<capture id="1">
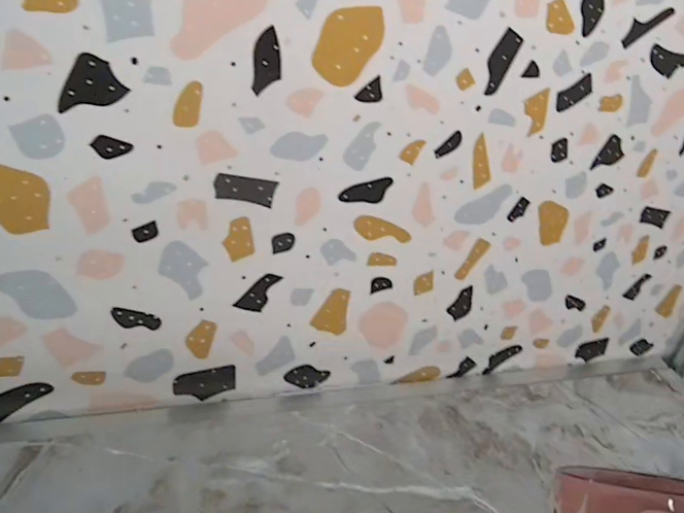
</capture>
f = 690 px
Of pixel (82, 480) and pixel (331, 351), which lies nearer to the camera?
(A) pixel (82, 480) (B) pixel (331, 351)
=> (A) pixel (82, 480)
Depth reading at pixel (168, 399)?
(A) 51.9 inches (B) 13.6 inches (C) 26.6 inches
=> (C) 26.6 inches
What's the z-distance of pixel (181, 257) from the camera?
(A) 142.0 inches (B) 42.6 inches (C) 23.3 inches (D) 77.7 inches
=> (C) 23.3 inches
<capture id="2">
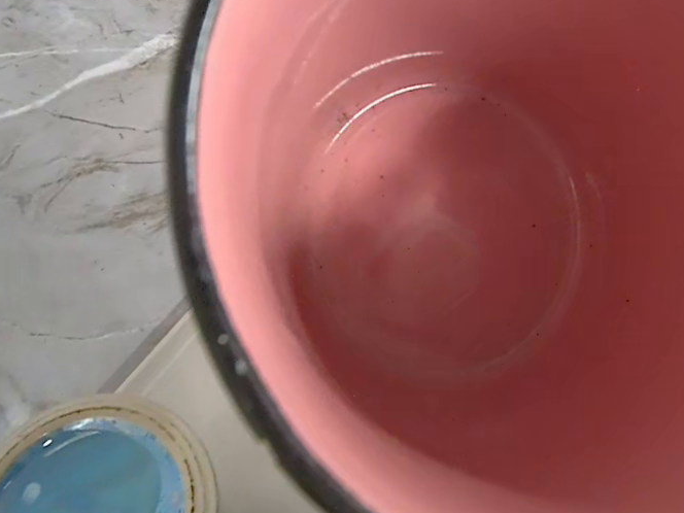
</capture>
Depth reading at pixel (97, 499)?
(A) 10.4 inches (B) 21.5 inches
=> (A) 10.4 inches
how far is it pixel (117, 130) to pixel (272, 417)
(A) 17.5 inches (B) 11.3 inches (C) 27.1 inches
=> (A) 17.5 inches
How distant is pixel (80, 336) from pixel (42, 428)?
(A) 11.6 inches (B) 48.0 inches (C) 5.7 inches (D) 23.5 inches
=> (C) 5.7 inches
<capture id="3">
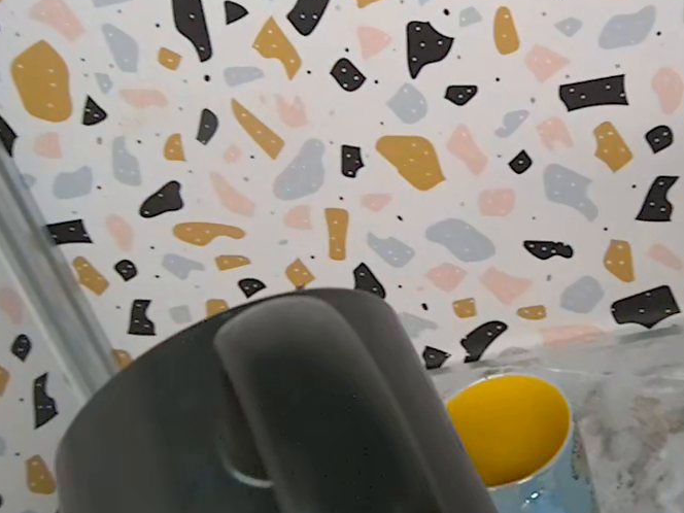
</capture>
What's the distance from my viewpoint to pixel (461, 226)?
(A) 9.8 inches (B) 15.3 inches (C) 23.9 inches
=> (C) 23.9 inches
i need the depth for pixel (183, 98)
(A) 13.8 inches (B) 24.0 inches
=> (B) 24.0 inches
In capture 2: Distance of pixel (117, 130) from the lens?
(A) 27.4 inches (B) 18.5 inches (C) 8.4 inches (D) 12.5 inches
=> (B) 18.5 inches
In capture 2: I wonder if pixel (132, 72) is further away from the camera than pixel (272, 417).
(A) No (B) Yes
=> (B) Yes
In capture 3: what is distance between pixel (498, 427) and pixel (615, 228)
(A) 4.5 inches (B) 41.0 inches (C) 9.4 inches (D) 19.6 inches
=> (C) 9.4 inches
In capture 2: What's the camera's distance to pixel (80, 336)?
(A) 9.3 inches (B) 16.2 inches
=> (B) 16.2 inches
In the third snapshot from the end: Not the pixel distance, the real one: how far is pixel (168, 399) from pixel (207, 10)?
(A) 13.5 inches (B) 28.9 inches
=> (A) 13.5 inches
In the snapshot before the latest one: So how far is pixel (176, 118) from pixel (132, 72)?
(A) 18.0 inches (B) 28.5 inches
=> (A) 18.0 inches
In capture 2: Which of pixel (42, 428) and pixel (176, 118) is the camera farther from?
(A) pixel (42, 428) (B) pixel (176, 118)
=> (A) pixel (42, 428)
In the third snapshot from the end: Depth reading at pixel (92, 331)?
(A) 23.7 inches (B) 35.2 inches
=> (A) 23.7 inches
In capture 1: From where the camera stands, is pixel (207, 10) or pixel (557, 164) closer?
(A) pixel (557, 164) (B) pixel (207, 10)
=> (B) pixel (207, 10)
